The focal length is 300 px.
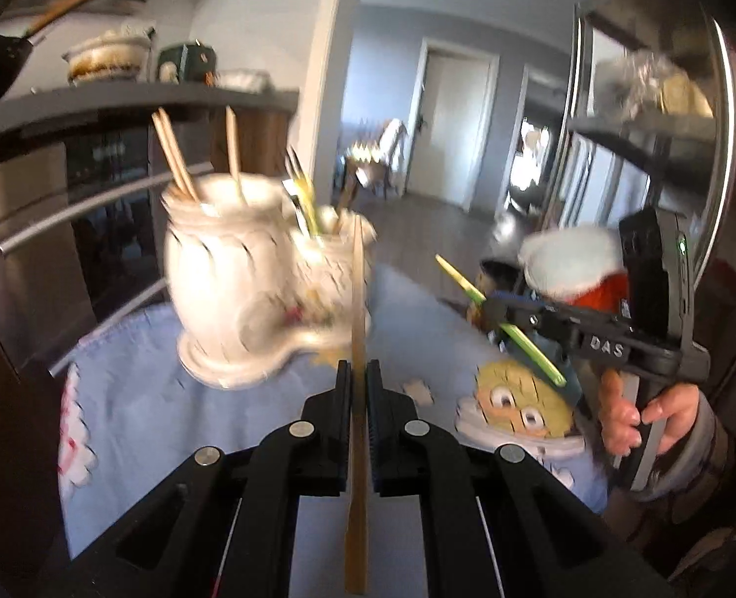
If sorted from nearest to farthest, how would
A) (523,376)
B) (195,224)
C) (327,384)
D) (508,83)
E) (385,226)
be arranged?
(195,224) < (327,384) < (523,376) < (385,226) < (508,83)

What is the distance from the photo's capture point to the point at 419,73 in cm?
272.5

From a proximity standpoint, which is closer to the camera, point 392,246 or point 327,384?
point 327,384

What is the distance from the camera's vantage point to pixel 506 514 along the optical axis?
5.3 cm

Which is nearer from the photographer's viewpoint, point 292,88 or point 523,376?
point 523,376

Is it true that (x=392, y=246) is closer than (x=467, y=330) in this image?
No

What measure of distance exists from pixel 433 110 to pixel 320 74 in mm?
2885

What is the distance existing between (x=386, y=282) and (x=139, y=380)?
0.319m

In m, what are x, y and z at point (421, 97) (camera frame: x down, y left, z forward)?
(-2.397, -0.667, 3.001)

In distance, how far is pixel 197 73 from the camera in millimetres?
739

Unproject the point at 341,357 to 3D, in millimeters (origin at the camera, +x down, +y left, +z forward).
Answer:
(55, 25, 281)

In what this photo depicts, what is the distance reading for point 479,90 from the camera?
2805mm

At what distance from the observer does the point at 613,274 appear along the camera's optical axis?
0.441 metres

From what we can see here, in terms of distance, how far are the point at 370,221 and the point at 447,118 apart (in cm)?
194.0

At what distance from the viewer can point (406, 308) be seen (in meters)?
0.369

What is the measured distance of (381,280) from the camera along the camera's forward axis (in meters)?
0.412

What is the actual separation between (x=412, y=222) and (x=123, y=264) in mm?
2346

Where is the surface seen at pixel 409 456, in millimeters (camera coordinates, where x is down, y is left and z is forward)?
(42, -11, 72)

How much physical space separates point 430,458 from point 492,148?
12.217 feet

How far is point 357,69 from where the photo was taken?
281.1 centimetres

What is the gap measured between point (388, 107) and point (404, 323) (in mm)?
3483

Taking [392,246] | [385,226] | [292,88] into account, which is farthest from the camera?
[385,226]

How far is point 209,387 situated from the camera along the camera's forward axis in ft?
0.701
